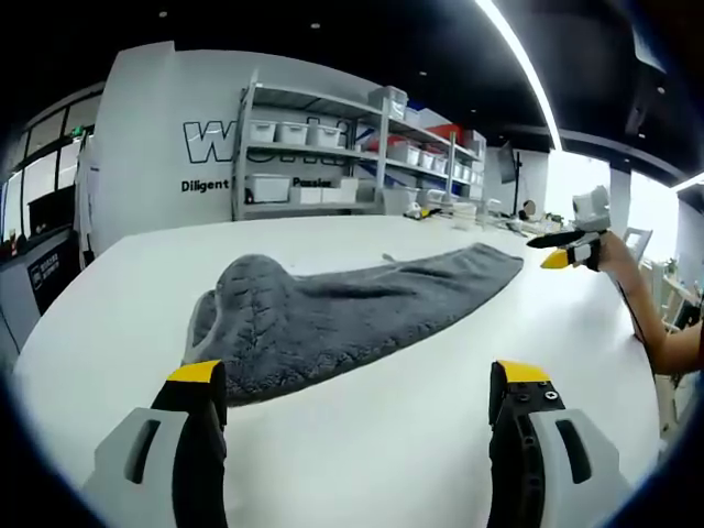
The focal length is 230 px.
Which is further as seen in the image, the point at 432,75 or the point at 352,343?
the point at 432,75

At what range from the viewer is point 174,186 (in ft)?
5.678

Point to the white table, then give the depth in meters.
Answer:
(418,441), 0.115 meters

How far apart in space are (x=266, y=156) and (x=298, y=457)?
106.75 inches

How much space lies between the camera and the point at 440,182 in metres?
4.113

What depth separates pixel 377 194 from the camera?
8.142 ft

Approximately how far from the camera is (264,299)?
19.3cm

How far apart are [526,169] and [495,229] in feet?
16.101

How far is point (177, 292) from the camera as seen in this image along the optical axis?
0.868ft

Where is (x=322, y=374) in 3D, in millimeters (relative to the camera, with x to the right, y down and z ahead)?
(-26, 86, 166)

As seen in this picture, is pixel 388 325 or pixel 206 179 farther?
pixel 206 179

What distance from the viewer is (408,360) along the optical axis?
7.78 inches

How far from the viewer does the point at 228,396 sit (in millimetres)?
128

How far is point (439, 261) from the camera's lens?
0.473 meters

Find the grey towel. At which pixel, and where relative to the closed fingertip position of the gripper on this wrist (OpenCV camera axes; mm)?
[340,309], offset (-15, 0, 128)

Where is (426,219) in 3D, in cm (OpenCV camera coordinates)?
(40.1, -25.5, 128.8)

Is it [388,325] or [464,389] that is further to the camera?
[388,325]

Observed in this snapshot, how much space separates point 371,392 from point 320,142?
233.3cm

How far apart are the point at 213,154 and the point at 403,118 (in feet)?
7.527
